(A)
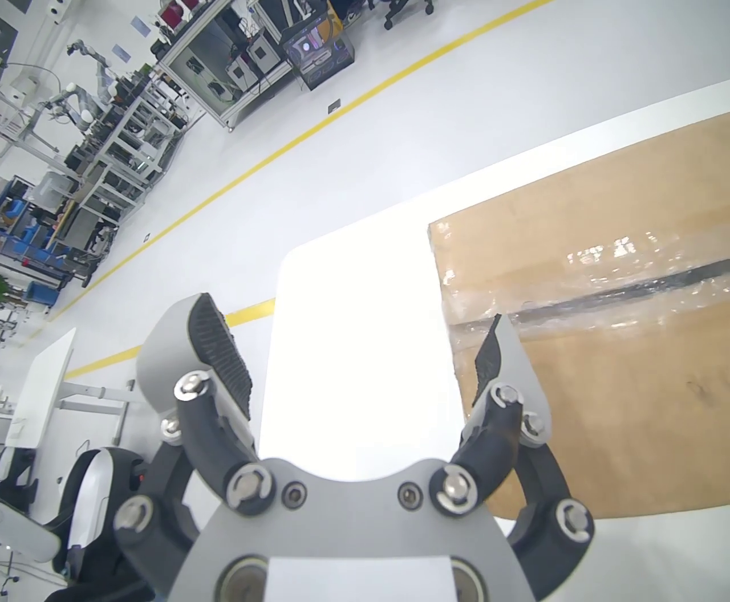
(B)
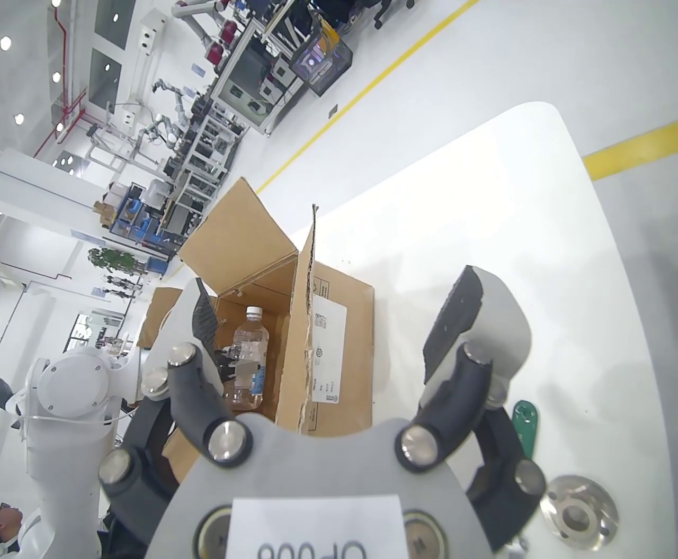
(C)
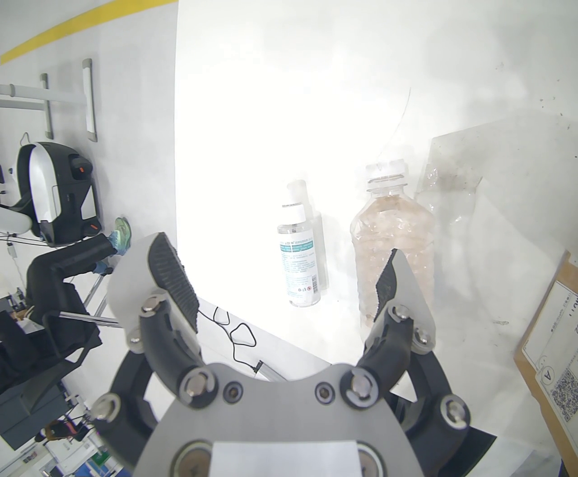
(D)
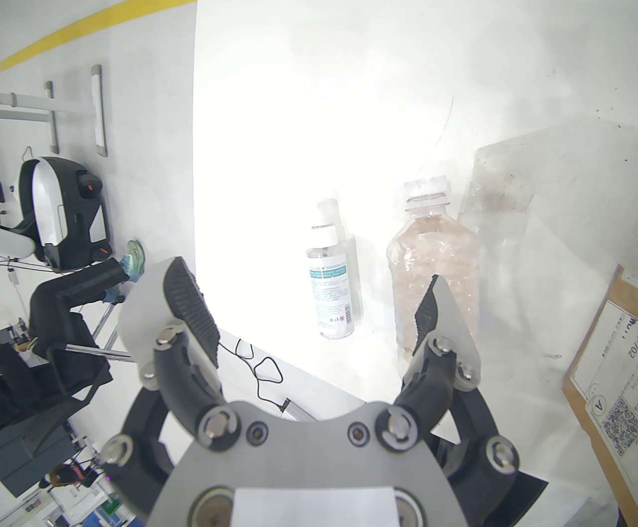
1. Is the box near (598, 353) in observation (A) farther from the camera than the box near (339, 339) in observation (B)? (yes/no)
no
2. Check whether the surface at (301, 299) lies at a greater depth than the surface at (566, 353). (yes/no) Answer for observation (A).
yes
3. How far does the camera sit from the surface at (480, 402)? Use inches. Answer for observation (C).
about 8.8 inches
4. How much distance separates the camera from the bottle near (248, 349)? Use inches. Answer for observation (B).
about 19.3 inches
